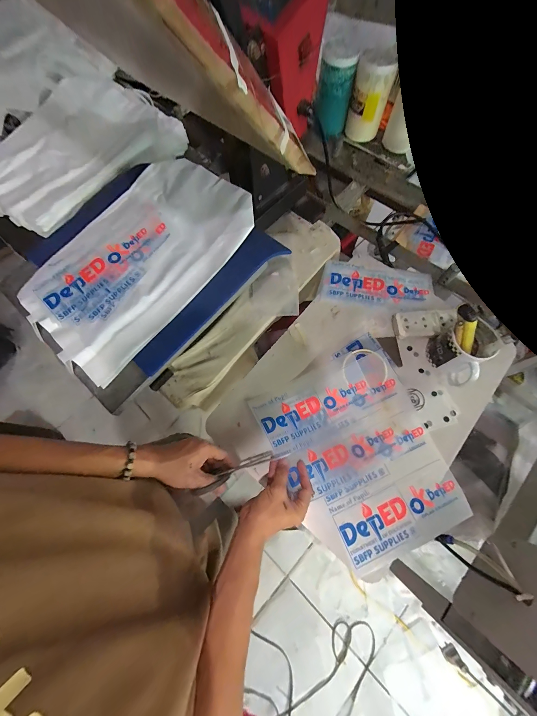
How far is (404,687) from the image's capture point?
3.120 ft

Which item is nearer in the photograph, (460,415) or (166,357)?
(166,357)

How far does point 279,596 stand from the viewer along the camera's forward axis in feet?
3.41

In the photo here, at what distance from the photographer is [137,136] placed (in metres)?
0.66

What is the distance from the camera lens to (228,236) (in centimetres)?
49.8

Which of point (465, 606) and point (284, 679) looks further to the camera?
point (284, 679)

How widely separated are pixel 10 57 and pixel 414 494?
1.48m

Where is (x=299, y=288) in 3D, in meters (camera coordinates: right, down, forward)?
(0.071, -0.160, 0.628)

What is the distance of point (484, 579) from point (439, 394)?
0.31m

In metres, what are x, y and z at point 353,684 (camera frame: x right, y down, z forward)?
(0.295, 1.135, 0.944)

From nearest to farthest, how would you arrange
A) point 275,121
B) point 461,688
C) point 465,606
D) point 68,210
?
point 275,121
point 465,606
point 68,210
point 461,688

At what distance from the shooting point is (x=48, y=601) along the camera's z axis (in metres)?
0.20

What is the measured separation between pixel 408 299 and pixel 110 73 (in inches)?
43.05

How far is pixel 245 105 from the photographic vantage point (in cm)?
25.3

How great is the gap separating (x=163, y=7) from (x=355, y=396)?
530 millimetres

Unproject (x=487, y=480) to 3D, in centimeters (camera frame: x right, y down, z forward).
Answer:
(68.3, 38.3, 84.8)

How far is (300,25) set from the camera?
393 millimetres

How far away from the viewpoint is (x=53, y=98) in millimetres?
675

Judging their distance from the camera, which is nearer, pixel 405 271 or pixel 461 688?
pixel 405 271

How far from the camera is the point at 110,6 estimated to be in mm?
382

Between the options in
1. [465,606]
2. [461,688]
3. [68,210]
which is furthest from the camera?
[461,688]

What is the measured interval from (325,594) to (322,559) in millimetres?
111

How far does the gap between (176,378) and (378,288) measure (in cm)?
49.2
